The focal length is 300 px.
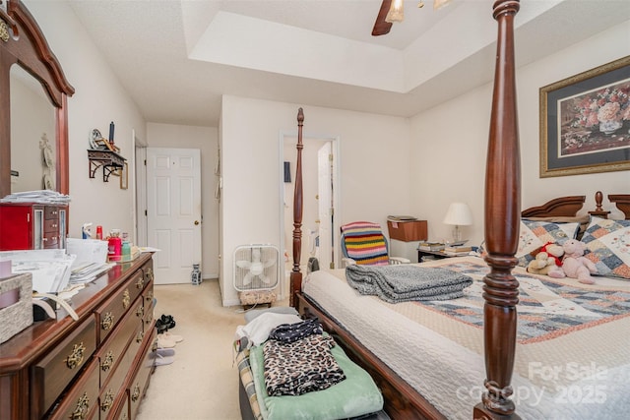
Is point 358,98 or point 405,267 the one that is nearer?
point 405,267

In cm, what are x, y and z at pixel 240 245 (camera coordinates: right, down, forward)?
(-89, 42, 362)

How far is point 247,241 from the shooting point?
12.0 ft

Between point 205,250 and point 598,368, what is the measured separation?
4886 millimetres

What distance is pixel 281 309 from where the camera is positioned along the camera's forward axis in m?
2.14

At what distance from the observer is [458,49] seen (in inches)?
110

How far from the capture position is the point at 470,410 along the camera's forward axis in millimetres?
887

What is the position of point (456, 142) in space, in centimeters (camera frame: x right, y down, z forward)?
(169, -81, 362)

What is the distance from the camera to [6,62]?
47.7 inches

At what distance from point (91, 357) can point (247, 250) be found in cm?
243

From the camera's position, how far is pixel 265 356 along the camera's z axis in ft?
4.56

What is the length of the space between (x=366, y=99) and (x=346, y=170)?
0.92 meters

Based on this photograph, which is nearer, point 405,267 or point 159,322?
point 405,267

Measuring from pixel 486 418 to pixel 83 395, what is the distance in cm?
118

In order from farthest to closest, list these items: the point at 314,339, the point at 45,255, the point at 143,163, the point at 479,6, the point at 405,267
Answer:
the point at 143,163 > the point at 479,6 > the point at 405,267 > the point at 314,339 > the point at 45,255

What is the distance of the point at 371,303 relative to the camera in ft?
4.93

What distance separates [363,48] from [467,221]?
2168 mm

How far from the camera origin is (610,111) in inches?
90.3

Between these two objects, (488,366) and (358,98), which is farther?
(358,98)

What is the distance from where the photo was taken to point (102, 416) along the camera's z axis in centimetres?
113

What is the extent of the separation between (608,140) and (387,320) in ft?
7.89

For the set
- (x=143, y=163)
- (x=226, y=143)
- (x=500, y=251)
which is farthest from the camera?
(x=143, y=163)

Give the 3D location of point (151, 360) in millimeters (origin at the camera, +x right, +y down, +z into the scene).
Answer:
(-1125, 1034, 2072)
